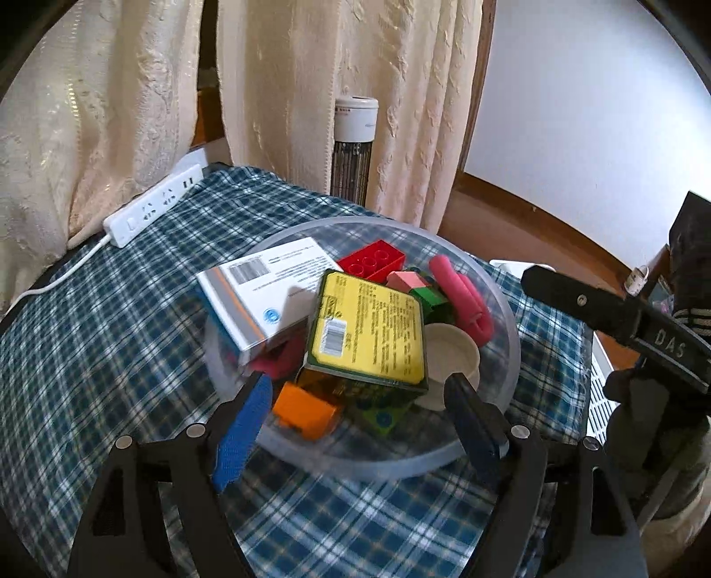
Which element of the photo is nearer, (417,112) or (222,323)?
(222,323)

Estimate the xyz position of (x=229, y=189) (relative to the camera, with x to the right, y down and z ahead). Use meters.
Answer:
(-0.199, -0.175, 0.369)

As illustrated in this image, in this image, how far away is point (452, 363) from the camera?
0.168 m

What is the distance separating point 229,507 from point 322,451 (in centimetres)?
7.1

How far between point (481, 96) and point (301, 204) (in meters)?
2.360

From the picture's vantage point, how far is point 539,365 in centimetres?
19.5

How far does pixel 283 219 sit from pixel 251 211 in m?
0.053

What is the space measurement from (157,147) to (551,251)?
2.333 m

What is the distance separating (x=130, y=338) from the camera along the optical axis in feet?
0.599

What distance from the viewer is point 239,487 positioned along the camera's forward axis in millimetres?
125

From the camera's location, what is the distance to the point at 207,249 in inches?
10.49

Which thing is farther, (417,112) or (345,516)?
(417,112)

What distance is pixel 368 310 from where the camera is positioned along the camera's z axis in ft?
0.493

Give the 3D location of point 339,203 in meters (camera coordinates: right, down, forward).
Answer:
(-0.022, -0.128, 0.342)

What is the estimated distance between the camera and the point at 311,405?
137 mm

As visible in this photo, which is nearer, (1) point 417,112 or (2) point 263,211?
(2) point 263,211

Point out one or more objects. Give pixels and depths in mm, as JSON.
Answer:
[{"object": "white power strip", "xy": [150, 206], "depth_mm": 293}, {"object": "translucent round bowl", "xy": [507, 311], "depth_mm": 195}]

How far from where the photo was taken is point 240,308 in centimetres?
15.4
